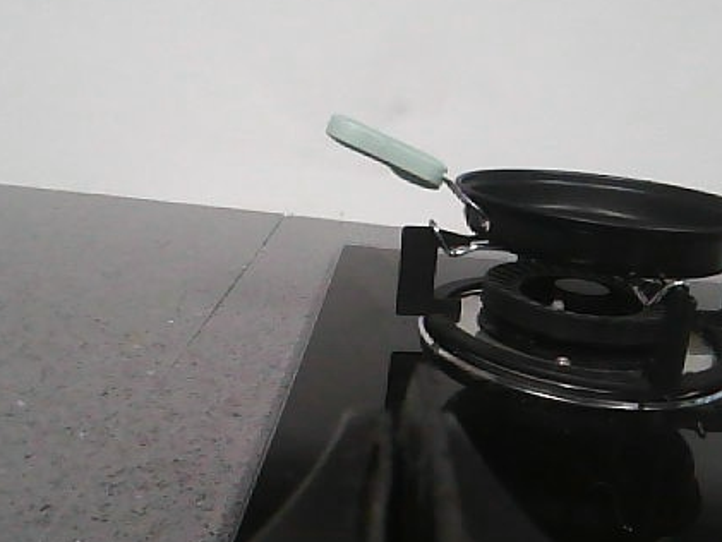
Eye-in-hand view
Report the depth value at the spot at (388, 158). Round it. 41 cm.
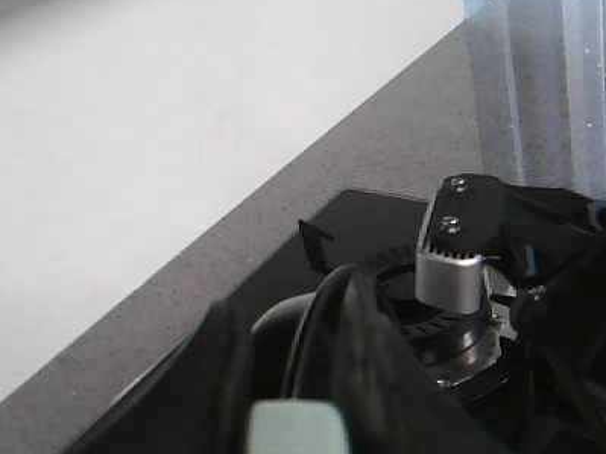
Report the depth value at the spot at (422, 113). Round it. 88 cm.
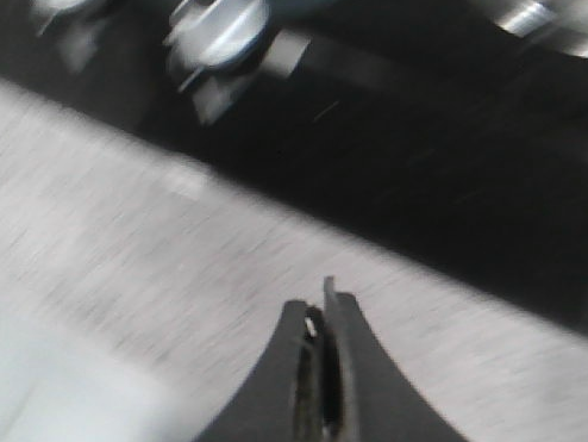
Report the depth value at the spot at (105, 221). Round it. 28 cm.
